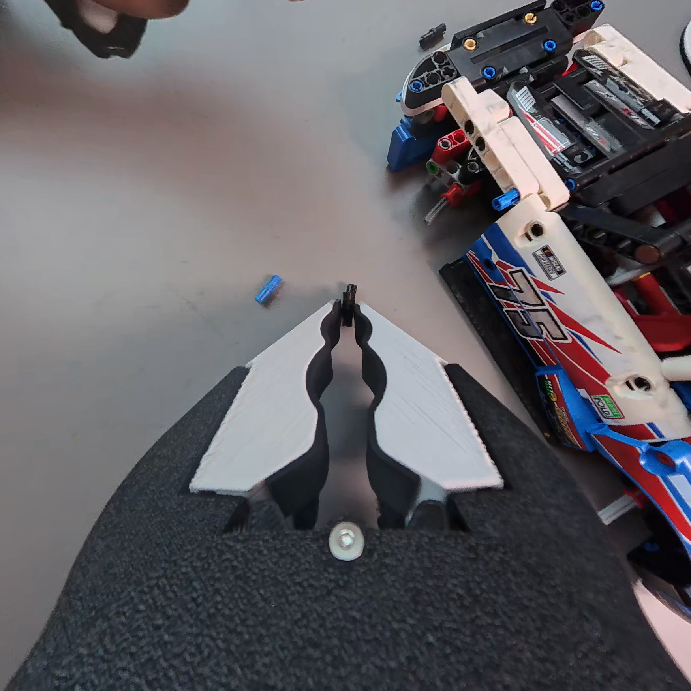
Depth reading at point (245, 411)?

8.1 cm

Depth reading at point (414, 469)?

6.8 cm

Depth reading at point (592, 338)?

11.3 cm

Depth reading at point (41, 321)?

15.1 cm

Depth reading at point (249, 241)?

15.9 cm

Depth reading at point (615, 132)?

11.5 cm

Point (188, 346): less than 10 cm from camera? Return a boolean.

False

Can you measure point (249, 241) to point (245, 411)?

10.7 cm

